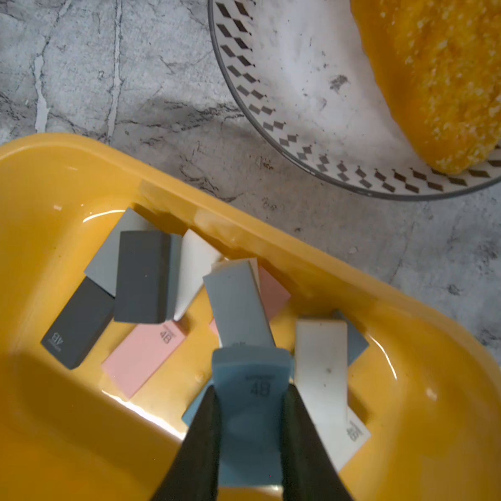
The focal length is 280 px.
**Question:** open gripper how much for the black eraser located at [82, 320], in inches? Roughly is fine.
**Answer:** 1 inch

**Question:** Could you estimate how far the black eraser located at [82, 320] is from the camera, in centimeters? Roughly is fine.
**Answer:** 16 centimeters

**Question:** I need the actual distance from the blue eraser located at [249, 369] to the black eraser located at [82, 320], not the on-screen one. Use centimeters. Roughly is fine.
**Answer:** 13 centimeters

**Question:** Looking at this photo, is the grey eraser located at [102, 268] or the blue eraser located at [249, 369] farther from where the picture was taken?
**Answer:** the grey eraser

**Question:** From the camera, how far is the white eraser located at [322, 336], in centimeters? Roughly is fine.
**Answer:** 14 centimeters

